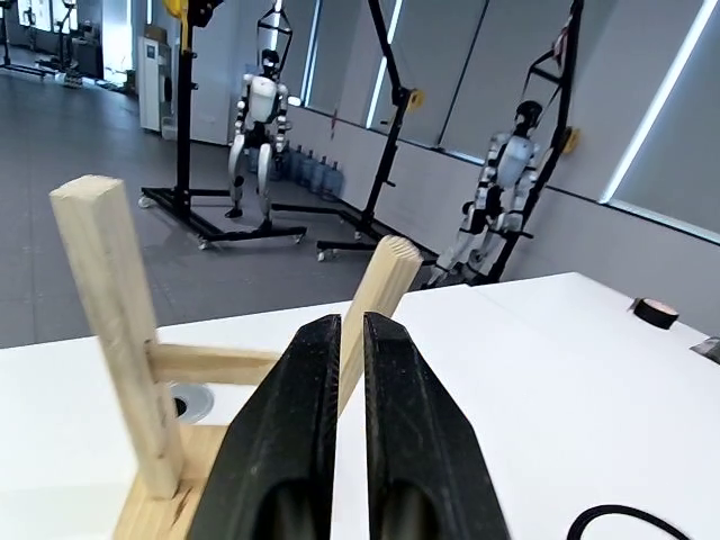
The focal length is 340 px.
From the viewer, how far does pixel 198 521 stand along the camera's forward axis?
0.049 metres

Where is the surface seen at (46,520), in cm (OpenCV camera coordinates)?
(-22.0, 15.8, 23.4)

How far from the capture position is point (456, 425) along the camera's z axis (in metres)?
0.060

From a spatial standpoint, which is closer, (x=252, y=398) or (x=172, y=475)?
(x=252, y=398)

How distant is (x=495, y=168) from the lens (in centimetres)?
184.7

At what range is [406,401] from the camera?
0.062 metres

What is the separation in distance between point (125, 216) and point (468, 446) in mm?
158

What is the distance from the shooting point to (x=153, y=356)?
18.2cm

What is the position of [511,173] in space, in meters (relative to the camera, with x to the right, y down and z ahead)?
(0.825, -0.660, 1.863)

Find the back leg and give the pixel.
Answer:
[117, 325]

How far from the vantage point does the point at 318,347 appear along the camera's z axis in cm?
7.6

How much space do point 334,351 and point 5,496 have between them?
32.6 centimetres

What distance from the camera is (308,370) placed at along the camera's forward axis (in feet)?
0.225

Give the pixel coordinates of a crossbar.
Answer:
(208, 362)

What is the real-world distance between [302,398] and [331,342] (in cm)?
1.8

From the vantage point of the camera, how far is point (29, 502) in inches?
9.45

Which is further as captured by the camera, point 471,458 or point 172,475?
point 172,475

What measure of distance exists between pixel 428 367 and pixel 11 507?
0.336 m

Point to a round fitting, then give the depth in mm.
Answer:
(188,401), 350 mm
